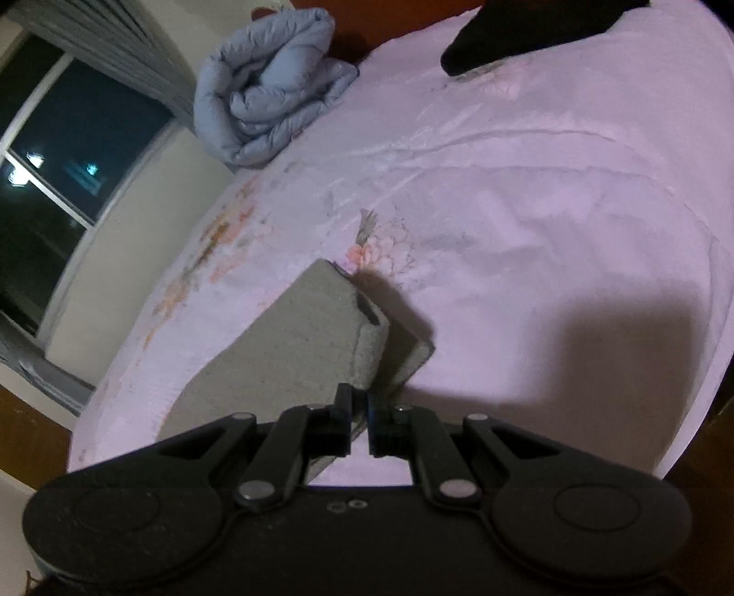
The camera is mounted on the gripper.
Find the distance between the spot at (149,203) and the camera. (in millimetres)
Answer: I'd estimate 1503 millimetres.
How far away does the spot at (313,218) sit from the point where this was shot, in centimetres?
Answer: It's about 37.0 centimetres away.
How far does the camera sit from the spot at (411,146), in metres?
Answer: 0.317 metres or so.
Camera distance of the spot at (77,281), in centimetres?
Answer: Estimated at 141.8 centimetres.
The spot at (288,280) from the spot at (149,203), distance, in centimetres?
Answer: I'd say 168.6 centimetres.
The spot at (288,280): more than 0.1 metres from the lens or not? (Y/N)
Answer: Y
